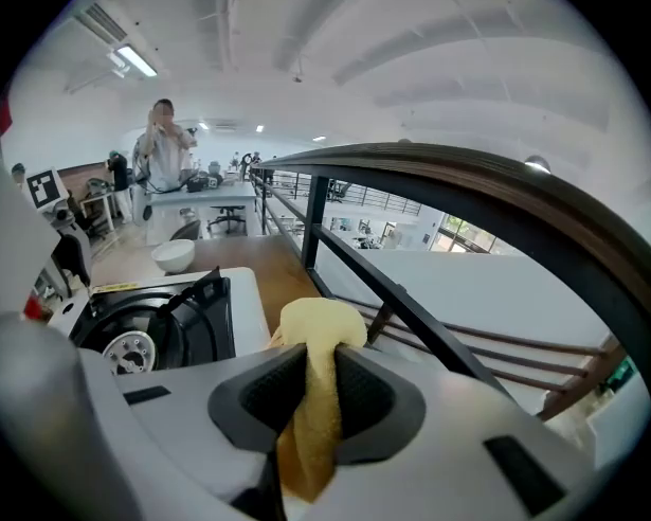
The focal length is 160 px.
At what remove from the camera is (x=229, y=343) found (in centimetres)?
12.0

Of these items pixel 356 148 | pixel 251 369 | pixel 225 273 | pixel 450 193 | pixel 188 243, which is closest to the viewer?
pixel 251 369

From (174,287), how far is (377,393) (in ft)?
0.762

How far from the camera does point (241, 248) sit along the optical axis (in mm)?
417

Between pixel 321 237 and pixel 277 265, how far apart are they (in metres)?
0.168

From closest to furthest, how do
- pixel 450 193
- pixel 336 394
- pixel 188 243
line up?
1. pixel 336 394
2. pixel 450 193
3. pixel 188 243

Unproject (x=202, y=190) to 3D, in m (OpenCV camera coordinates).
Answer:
(-1.031, -0.603, 1.078)

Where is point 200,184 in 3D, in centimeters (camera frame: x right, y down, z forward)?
(-103.3, -63.8, 104.5)

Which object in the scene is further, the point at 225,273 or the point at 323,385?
the point at 225,273

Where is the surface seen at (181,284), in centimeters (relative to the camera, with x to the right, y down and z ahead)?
(-18.3, 3.0, 15.8)

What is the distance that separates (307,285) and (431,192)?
10.77 inches

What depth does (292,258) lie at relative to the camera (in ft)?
1.369

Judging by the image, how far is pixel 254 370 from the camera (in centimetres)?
6.3

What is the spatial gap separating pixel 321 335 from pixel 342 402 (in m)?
0.050

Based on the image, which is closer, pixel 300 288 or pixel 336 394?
pixel 336 394

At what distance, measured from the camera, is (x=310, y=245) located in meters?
0.562

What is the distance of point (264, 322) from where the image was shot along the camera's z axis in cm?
15.4

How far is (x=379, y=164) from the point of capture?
0.222 meters

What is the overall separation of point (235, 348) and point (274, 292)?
0.588ft

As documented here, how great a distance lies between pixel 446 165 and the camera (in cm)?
13.9

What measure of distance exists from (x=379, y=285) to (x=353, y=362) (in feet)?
0.763

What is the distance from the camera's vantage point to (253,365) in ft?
0.219

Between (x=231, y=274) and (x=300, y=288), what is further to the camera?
(x=300, y=288)
